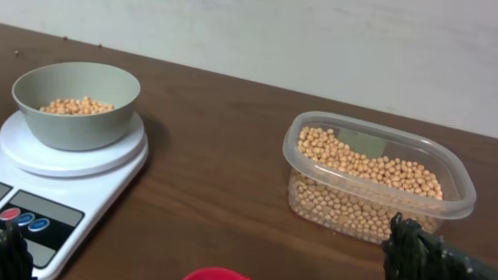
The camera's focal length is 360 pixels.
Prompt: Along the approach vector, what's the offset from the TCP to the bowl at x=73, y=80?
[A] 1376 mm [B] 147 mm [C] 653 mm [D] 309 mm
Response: D

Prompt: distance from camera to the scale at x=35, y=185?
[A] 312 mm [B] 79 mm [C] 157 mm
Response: A

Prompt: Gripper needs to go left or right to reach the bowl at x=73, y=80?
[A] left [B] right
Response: A

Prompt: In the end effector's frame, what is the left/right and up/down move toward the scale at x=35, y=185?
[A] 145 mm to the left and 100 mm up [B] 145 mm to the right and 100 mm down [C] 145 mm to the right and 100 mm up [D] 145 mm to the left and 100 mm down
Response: D

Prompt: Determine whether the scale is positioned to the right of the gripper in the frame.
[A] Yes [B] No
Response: B

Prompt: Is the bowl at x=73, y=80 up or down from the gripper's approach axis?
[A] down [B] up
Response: A

